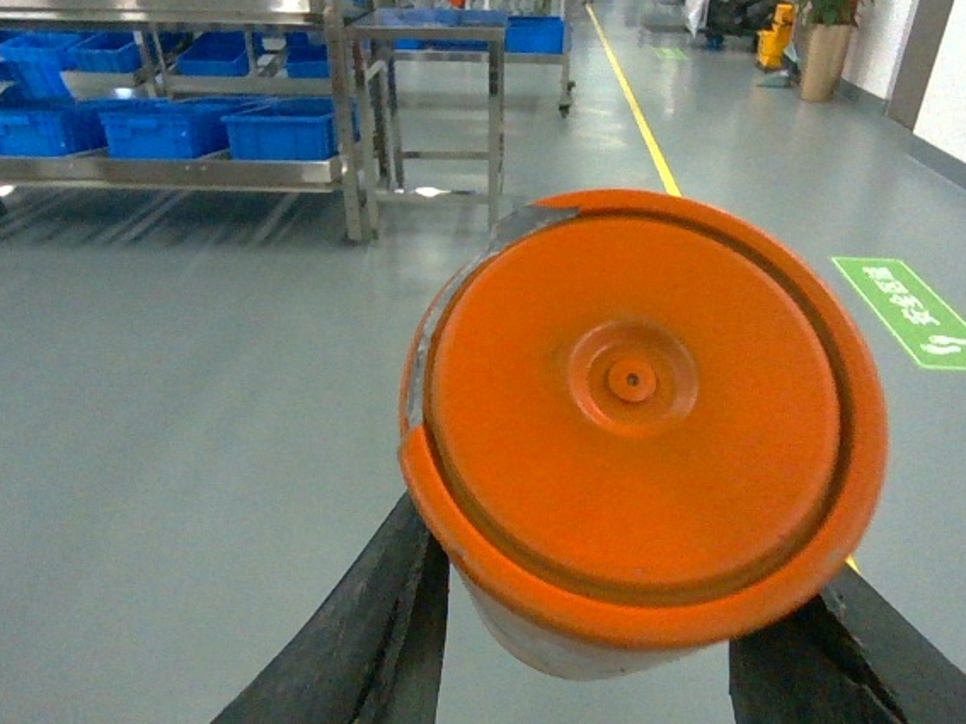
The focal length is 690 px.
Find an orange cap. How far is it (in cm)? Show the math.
Location: (644, 455)
Edge pixels: (490, 256), (798, 605)
Size in the image = √((798 − 490)² + (605 − 256)²) = 465 px
Real size ≈ 4.3 cm
Distance from the camera = focal length × real size ÷ size in the image = 690 × 4.3 ÷ 465 = 6.4 cm
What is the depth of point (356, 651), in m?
0.063
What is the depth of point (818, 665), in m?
0.066
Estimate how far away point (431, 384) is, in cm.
6.7
